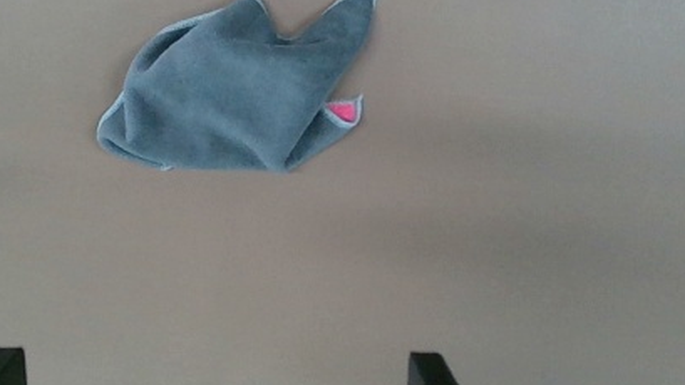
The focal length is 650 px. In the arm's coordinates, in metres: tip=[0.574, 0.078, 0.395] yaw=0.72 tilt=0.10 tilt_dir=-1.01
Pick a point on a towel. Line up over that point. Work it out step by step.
Towel: pixel (223, 92)
Where the gripper would land: (257, 102)
Offset right in the image: about -0.027 m
Offset up in the image: about 0.008 m
Image right, in the arm's axes = (cos(yaw), sin(yaw)) = (cos(0.72), sin(0.72)) = (0.752, 0.659)
Image up, in the arm's axes = (-sin(yaw), cos(yaw)) = (-0.659, 0.752)
Move = offset right * image right + offset up * image up = -0.027 * (0.752, 0.659) + 0.008 * (-0.659, 0.752) = (-0.026, -0.012) m
Target = tip + move = (0.574, 0.078) + (-0.026, -0.012) = (0.548, 0.066) m
Distance to move = sqrt((-0.026)^2 + (-0.012)^2) = 0.029 m
Lined up before moving (within 0.02 m)? 0.029 >= 0.02, so no
